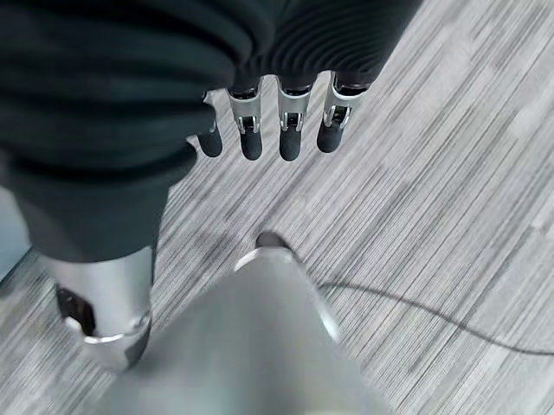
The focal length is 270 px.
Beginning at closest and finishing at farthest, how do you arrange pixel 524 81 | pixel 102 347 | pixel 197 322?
1. pixel 102 347
2. pixel 197 322
3. pixel 524 81

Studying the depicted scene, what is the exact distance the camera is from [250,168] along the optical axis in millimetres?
570

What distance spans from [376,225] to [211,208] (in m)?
0.337

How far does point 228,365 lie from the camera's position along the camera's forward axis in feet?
0.294

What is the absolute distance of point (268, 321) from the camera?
11.7 cm

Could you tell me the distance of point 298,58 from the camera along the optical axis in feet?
0.247

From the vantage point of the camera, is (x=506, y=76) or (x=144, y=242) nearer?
(x=144, y=242)

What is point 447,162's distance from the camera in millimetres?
553

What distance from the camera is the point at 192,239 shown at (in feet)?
1.829

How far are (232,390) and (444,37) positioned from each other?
30.15 inches

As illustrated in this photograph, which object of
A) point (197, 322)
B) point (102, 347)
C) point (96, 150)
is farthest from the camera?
point (197, 322)

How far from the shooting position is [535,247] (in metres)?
0.530

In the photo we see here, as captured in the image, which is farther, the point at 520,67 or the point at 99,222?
the point at 520,67

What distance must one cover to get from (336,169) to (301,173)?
0.235 feet

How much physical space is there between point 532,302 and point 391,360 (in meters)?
0.294

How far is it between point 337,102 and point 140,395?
0.148 metres

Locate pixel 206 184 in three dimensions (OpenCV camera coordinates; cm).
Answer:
(-12.0, -7.5, 57.0)

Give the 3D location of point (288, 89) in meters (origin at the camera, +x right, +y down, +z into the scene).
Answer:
(0.010, -0.053, 0.111)

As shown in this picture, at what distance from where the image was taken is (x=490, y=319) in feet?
1.716

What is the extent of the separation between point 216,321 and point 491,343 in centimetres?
64.4

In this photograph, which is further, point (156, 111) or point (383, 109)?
point (383, 109)

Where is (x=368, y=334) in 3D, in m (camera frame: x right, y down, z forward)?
(0.204, 0.222, 0.533)

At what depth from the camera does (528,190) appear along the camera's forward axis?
537mm
